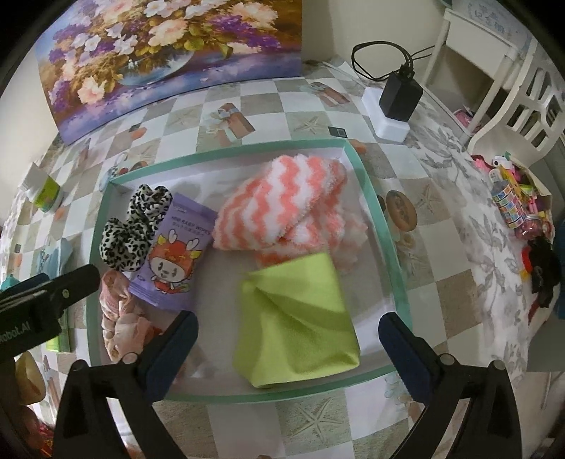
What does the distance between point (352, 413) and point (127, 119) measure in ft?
1.89

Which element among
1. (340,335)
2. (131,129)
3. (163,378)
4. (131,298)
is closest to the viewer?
(163,378)

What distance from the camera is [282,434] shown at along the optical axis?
14.0cm

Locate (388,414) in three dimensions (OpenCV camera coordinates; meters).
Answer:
(0.100, 0.162, 0.148)

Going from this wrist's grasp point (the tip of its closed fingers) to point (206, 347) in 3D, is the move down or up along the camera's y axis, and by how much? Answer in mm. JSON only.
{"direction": "down", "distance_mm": 50}

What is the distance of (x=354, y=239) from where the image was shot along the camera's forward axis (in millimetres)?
174

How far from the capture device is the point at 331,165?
0.454 feet

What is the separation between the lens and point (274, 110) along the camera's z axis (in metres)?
0.28

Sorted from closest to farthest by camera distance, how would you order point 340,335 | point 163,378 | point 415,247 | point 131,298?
1. point 163,378
2. point 340,335
3. point 131,298
4. point 415,247

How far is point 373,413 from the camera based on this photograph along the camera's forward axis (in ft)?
0.49

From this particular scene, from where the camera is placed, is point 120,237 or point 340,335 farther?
point 120,237

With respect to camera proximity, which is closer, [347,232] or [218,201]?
[347,232]

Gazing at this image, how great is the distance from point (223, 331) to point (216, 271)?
0.180ft

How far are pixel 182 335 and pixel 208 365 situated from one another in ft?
0.32

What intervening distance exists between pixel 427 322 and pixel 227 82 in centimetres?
49.6

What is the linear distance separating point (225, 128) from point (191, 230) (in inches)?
6.77

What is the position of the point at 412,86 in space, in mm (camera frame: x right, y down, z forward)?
(164, -211, 186)

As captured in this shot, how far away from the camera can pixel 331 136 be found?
26.0cm

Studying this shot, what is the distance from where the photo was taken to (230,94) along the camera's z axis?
296 mm

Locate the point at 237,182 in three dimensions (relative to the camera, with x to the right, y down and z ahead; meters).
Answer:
(-0.054, -0.072, 0.224)

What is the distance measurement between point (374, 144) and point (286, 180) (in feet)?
0.68

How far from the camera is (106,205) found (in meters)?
0.19

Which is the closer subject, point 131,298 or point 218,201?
point 131,298

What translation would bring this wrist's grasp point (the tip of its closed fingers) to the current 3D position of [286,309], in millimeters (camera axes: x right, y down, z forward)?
(-1, 3, 7)

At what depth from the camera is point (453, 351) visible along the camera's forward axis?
0.17 meters

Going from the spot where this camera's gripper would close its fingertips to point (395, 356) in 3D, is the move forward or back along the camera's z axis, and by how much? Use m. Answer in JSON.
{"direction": "back", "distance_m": 0.047}

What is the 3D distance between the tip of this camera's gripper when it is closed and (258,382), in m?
0.06
